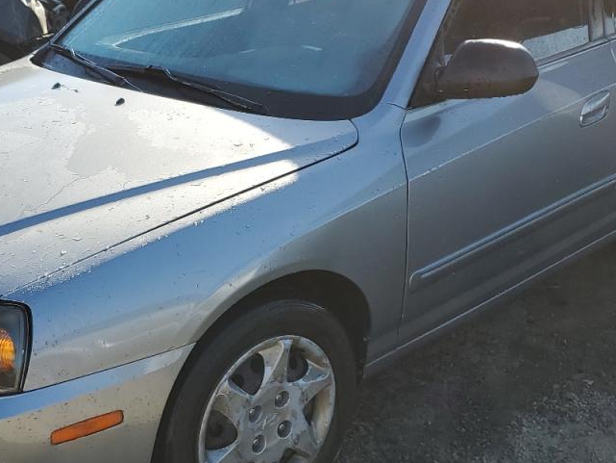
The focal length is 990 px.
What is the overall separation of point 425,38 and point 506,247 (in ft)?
2.56

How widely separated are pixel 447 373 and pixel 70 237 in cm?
183

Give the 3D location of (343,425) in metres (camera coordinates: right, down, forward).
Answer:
(0.10, 0.57, 2.90)

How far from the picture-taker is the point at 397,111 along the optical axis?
9.34ft

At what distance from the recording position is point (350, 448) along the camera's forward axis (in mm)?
3175

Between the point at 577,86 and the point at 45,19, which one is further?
the point at 45,19

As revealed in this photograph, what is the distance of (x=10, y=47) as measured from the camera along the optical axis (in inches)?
234

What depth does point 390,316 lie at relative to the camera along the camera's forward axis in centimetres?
295

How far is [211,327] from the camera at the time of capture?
93.7 inches

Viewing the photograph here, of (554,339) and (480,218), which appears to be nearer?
(480,218)

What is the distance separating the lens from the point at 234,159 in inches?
101

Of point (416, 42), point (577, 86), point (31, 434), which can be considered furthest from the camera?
point (577, 86)

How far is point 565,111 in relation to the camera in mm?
3407

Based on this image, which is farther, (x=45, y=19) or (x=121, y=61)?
(x=45, y=19)

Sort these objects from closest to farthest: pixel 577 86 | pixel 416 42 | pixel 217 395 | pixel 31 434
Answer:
pixel 31 434, pixel 217 395, pixel 416 42, pixel 577 86

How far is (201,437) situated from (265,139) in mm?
815

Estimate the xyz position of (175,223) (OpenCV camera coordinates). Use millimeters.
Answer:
(-315, -18, 2325)

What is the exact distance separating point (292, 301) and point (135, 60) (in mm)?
1152

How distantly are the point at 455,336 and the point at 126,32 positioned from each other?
67.7 inches

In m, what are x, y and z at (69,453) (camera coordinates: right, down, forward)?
(-0.53, 0.49, 2.15)

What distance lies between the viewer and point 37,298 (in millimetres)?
2105

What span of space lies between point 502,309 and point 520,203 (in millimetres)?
986

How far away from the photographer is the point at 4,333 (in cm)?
209
